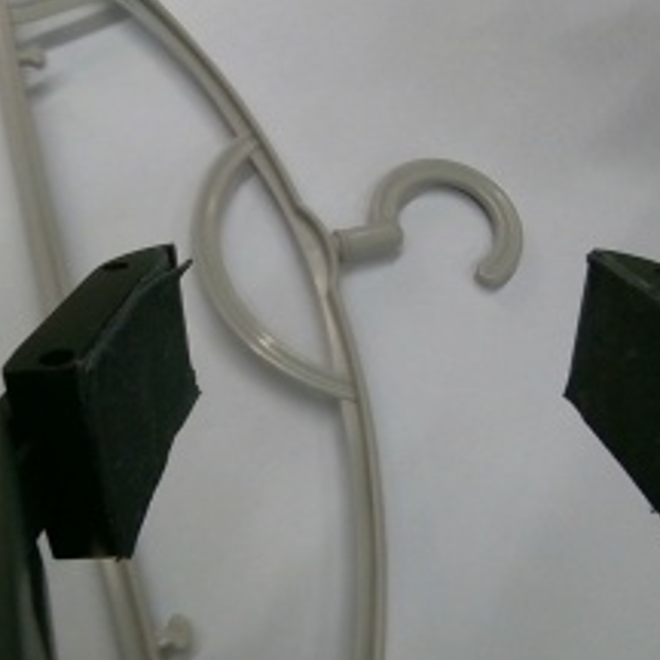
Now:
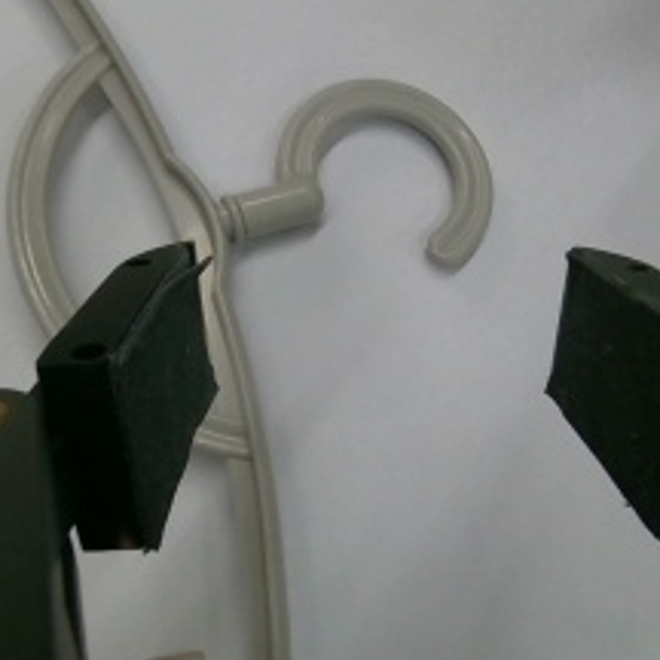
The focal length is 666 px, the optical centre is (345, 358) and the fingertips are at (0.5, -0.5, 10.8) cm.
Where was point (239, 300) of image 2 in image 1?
[345, 302]
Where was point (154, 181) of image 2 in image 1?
[287, 222]
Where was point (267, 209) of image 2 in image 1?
[364, 240]
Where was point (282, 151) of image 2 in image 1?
[373, 203]
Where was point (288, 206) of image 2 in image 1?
[379, 238]
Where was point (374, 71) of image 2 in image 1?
[436, 153]
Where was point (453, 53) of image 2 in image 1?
[492, 142]
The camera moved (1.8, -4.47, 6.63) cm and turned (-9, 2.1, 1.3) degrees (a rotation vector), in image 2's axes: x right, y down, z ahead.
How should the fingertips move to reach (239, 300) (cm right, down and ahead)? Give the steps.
Match in image 1: (345, 302)
Lens distortion: small
Corrected for the turn = (345, 302) rotated by (9, -2.1, -1.3) degrees = (318, 195)
Disparity in y = 195 − 300 = -105 px
Pixels from centre = 195 − 358 = -163 px
Depth = (focal length × move down − pixels from centre × move ahead) / disparity = (666 × (-4.47) − (-163) × 6.63) / (-105) = (-2977.02 − (-1080.69)) / (-105) = -1896.33 / (-105) = 18.1 cm
Right of the camera = (x − centre x) × depth / focal length = (239 − 345) × 18.1 / 666 = -2.9 cm
Down from the camera = (y − centre y) × depth / focal length = (300 − 358) × 18.1 / 666 = -1.6 cm
From the fingertips = (right, down, depth) − fingertips = (-2.9, -1.6, 18.1) − (0.5, -0.5, 10.8) = (-3.4, -1.1, 7.3) cm
If I closed now, would that point be between the fingertips? no
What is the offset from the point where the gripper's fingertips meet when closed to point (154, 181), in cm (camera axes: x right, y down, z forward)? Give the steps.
Match in image 1: (287, 222)
Lens distortion: small
Corrected for the turn = (287, 222) rotated by (9, -2.1, -1.3) degrees = (255, 109)
Disparity in x = 255 − 154 = 101 px
Pixels from centre = 255 − 345 = -90 px
Depth = (focal length × move right − pixels from centre × move ahead) / disparity = (666 × 1.8 − (-90) × 6.63) / 101 = (1198.8 − (-596.7)) / 101 = 1795.5 / 101 = 17.8 cm
Right of the camera = (x − centre x) × depth / focal length = (154 − 345) × 17.8 / 666 = -5.1 cm
Down from the camera = (y − centre y) × depth / focal length = (181 − 358) × 17.8 / 666 = -4.7 cm
From the fingertips = (right, down, depth) − fingertips = (-5.1, -4.7, 17.8) − (0.5, -0.5, 10.8) = (-5.6, -4.2, 7.0) cm
If I closed now, would that point be between the fingertips? no
